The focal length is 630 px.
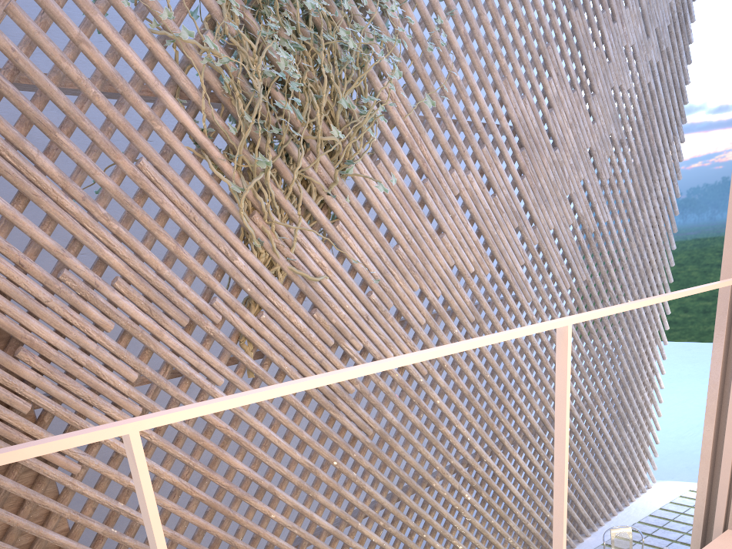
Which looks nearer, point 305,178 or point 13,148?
point 13,148

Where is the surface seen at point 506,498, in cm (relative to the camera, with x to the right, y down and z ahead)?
(78, 117, 335)

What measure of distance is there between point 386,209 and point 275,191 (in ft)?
1.81

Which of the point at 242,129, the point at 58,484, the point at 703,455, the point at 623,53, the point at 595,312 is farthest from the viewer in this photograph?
the point at 623,53

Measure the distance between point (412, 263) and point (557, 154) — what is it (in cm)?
127

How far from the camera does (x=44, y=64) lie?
3283 millimetres

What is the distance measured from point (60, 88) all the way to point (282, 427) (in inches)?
94.4

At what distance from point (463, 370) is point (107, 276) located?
1.81 meters

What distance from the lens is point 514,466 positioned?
354 centimetres

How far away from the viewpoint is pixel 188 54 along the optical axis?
84.2 inches

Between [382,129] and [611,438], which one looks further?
[611,438]

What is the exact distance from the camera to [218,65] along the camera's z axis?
2.10 metres

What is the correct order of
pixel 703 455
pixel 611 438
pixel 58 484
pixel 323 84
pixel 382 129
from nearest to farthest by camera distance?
pixel 703 455 < pixel 323 84 < pixel 382 129 < pixel 58 484 < pixel 611 438

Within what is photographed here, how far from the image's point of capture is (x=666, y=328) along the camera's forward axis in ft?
16.4

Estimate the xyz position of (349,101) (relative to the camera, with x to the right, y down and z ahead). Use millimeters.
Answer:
(-56, -545, 2537)

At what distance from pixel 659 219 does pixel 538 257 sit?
64.7 inches

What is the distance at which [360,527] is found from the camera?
2506mm

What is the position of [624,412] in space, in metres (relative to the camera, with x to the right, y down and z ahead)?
(1.91, 0.96, 4.65)

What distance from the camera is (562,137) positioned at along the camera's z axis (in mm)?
3723

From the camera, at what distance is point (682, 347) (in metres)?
11.3

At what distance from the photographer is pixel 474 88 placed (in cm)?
316

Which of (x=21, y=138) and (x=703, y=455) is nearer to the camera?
(x=703, y=455)

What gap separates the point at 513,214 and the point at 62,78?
2.10 meters
